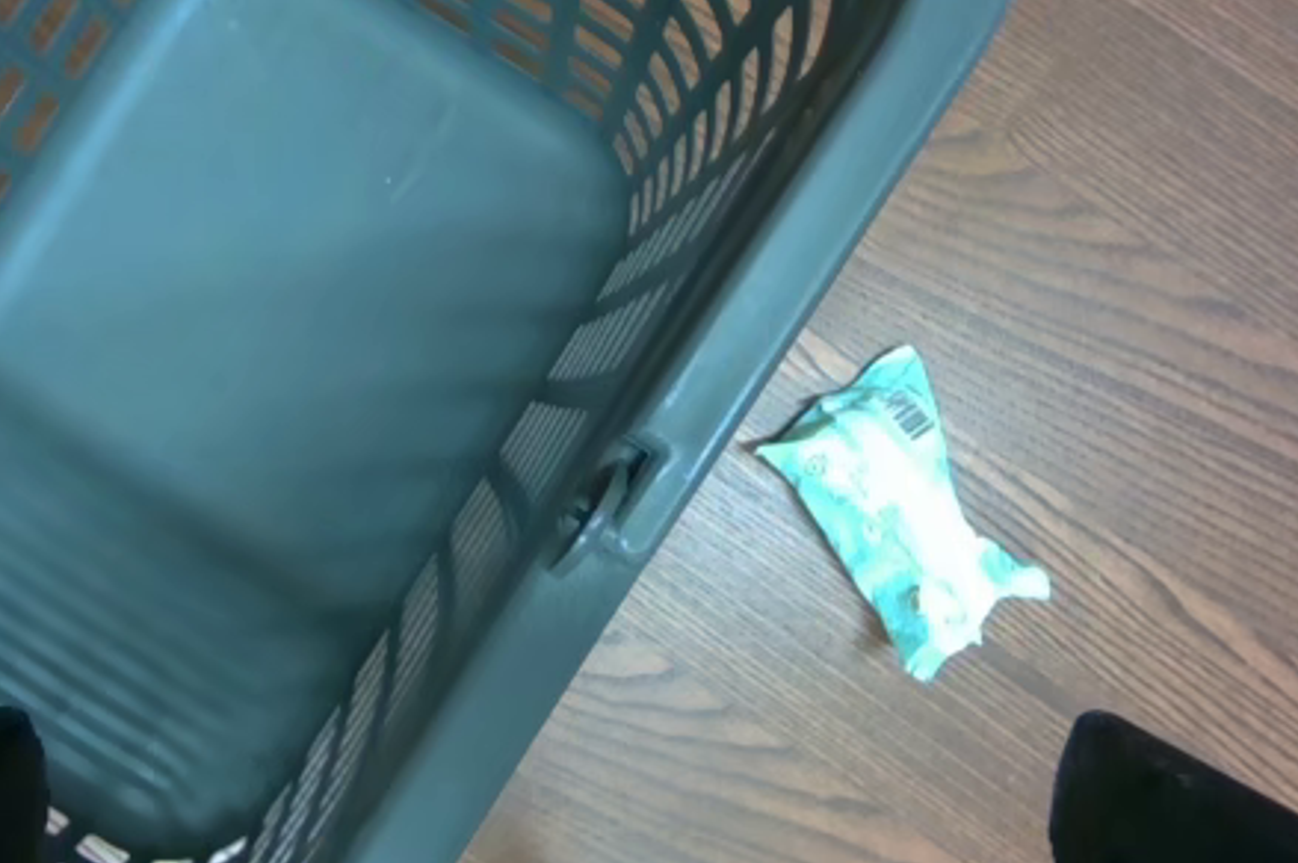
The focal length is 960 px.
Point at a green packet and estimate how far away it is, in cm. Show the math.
Pixel: (858, 453)
Endpoints: (831, 394), (983, 616)
Apparent size = √((983 − 831)² + (616 − 394)²) = 269 px
True size ≈ 12.2 cm
Depth = focal length × true size / apparent size = 960 × 12.2 / 269 = 43.5 cm
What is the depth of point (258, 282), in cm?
41.8
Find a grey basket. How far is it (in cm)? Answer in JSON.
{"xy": [359, 187], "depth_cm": 41.8}
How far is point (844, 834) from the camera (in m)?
0.43
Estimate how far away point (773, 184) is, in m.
0.17
